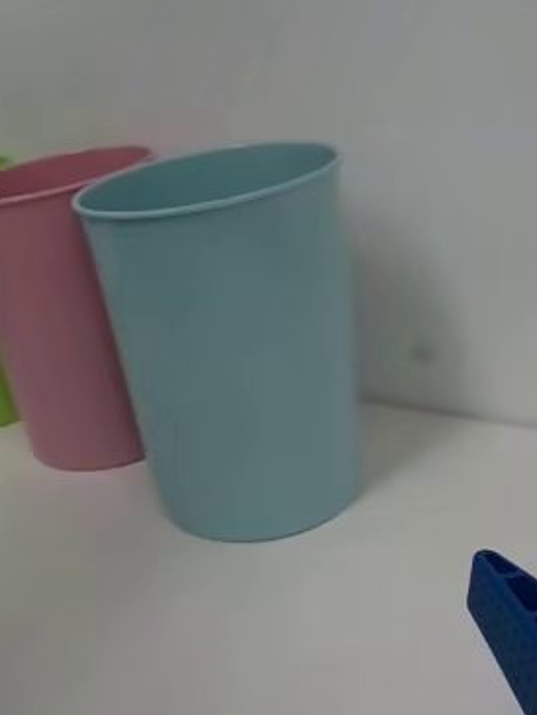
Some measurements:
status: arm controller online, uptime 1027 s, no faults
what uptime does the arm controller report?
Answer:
the arm controller reports an uptime of 1027 s.
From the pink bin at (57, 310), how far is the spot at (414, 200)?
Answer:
about 10.2 in
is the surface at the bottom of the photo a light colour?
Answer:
yes, it's whitish
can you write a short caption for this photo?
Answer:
colourful plastic bins lined up on a white surface against a pale wall.
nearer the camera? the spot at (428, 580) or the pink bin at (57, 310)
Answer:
the spot at (428, 580)
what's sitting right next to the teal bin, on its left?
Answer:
a pink bin is right next to it, partly hidden behind it.
